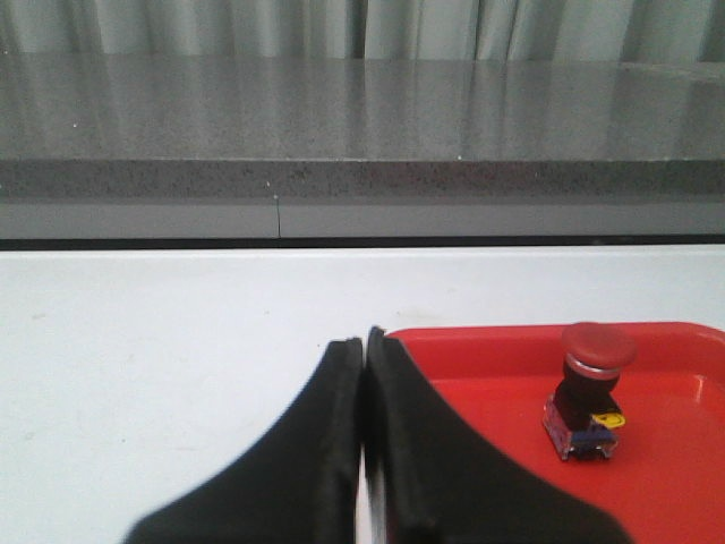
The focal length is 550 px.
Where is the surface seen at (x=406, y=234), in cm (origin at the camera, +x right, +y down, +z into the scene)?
(4.5, -1.3, 58.4)

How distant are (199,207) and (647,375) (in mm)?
415

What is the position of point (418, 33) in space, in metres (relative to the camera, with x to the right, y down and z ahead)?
(0.114, -0.441, 1.153)

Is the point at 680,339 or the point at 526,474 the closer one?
the point at 526,474

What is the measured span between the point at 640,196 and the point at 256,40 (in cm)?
82.4

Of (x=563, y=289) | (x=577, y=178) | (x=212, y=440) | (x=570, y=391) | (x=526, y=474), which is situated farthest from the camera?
(x=577, y=178)

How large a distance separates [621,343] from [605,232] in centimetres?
32.1

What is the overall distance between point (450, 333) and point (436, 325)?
0.206 feet

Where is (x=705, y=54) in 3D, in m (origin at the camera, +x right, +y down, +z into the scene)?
(0.725, -0.407, 1.187)

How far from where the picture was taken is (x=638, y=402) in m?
0.38

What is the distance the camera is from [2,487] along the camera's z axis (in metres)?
0.31

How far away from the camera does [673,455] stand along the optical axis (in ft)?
1.11

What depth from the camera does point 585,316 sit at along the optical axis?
0.47m

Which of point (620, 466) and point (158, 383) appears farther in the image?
point (158, 383)

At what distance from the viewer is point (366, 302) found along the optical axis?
487mm

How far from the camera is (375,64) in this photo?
1.08 meters

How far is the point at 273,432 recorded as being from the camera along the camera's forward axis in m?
0.08

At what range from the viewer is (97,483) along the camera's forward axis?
0.31m

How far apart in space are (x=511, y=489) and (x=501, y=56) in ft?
3.98

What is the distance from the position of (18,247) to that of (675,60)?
1257 millimetres

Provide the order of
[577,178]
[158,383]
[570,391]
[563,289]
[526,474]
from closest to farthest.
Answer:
[526,474], [570,391], [158,383], [563,289], [577,178]

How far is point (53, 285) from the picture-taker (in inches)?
19.77

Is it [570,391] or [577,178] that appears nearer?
[570,391]
